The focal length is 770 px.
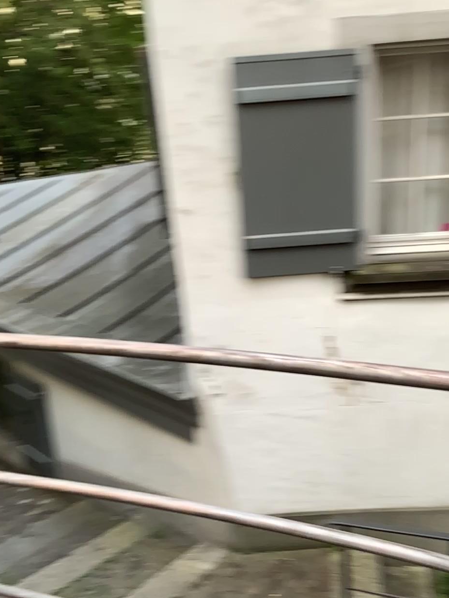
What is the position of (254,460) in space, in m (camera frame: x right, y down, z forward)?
(0.19, 1.04, 4.90)

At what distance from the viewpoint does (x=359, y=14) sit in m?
3.98

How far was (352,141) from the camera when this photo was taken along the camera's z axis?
417 centimetres

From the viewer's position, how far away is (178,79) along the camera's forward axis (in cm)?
411

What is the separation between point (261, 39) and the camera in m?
4.03

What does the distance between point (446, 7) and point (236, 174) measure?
4.45 ft

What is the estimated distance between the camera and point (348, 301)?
453 cm

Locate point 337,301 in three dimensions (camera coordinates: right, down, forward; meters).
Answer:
(0.67, 0.01, 4.53)

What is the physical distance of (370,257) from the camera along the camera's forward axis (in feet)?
14.7

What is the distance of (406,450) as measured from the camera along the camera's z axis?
477 centimetres

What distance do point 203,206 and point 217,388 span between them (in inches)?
46.5

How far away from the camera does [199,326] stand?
15.2ft

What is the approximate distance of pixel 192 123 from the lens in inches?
164

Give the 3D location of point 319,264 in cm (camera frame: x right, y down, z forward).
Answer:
(55, -20, 442)
